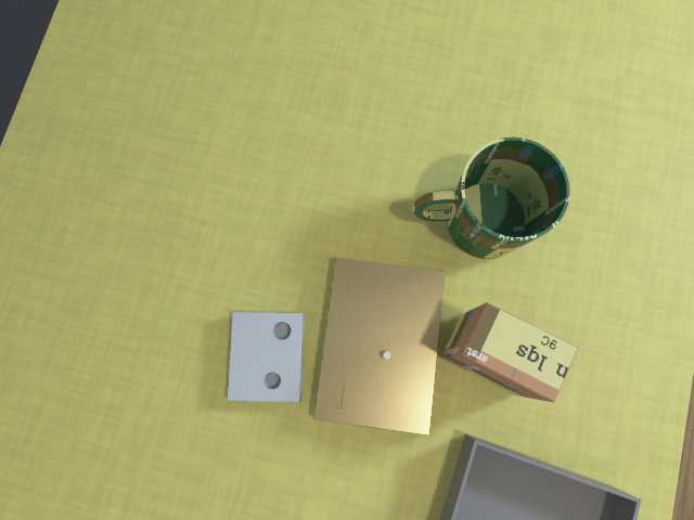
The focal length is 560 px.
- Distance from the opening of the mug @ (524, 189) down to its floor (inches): 3.5
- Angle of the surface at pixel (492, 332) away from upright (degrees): 90
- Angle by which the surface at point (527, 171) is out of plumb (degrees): 3
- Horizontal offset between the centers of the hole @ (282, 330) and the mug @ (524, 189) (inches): 8.1
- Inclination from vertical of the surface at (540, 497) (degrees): 90
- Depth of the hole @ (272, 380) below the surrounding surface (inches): 0.5
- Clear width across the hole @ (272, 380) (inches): 0.5
